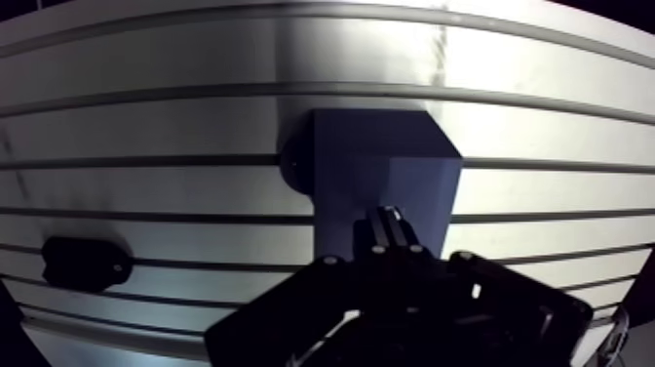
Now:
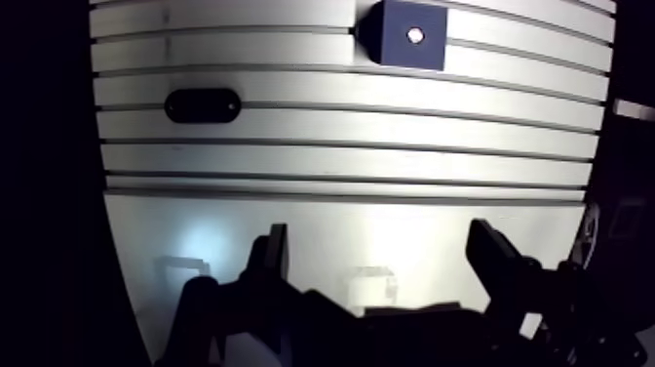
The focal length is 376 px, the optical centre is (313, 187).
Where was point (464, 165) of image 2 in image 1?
hidden
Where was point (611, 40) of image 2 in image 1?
out of view
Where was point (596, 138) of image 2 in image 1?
[647, 251]
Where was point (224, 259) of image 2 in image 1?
out of view
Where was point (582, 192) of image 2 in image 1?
[613, 308]
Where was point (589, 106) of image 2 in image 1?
[649, 219]
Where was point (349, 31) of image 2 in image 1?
[273, 158]
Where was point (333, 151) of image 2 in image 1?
hidden
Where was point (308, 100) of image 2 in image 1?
[218, 259]
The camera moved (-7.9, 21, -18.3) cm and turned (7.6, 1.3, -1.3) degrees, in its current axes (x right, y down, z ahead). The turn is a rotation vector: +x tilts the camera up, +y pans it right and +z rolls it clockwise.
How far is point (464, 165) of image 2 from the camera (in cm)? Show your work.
Match in image 1: hidden, so can't triangulate
Depth by eye ≈ 51.0 cm
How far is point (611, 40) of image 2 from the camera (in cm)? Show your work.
Match in image 1: out of view, so can't triangulate
Depth by eye ≈ 42.3 cm
